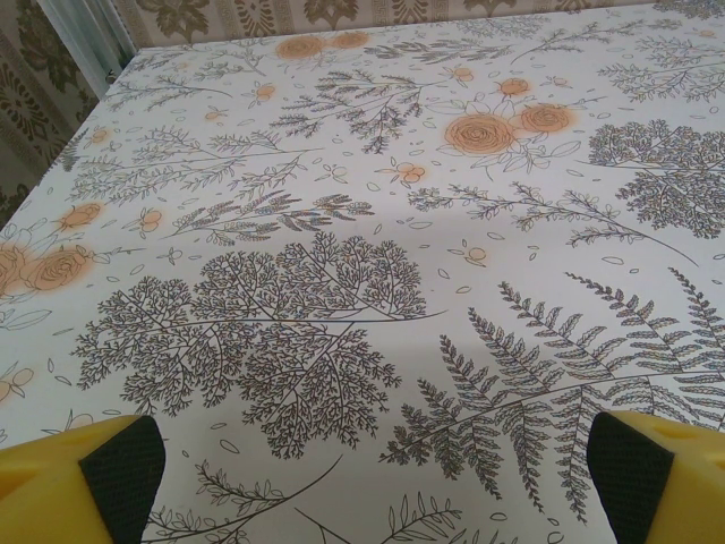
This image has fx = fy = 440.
[request] Out of the surface at 13,251 and the surface at 172,445, which one is the farther away? Answer in a sentence.
[reply] For the surface at 13,251 versus the surface at 172,445, the deeper object is the surface at 13,251.
[request] How far are the surface at 307,19 and the surface at 172,445 from each other? Measure in cm. Answer in a sentence.
[reply] The actual distance between the surface at 307,19 and the surface at 172,445 is close to 36.7 cm.
[request] Which of these is closer to the viewer: the surface at 307,19 or the surface at 404,461? Answer in a sentence.
[reply] Of the surface at 307,19 and the surface at 404,461, the one in front from the camera's view is the surface at 404,461.
[request] What distance is the surface at 365,495 from the camera at? Measure in cm. Answer in a sentence.
[reply] The z-distance from the camera to the surface at 365,495 is 14.6 cm.
[request] Quick one: depth of the surface at 382,260? Measure in cm. Answer in a sentence.
[reply] The range from the camera to the surface at 382,260 is 20.8 cm.
[request] please estimate depth for the surface at 280,346
Measure in cm. Answer in a sentence.
[reply] The depth of the surface at 280,346 is 18.5 cm.
